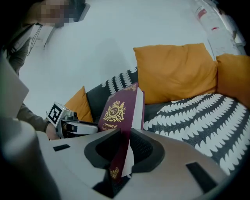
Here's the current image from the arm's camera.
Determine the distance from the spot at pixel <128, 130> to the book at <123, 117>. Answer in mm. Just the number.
28
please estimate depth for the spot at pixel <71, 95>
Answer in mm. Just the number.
701
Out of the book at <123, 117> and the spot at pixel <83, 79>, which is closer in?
book at <123, 117>
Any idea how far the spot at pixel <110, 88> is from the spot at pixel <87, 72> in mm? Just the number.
462
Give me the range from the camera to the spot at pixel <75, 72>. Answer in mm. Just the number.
599
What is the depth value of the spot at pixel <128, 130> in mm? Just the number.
105
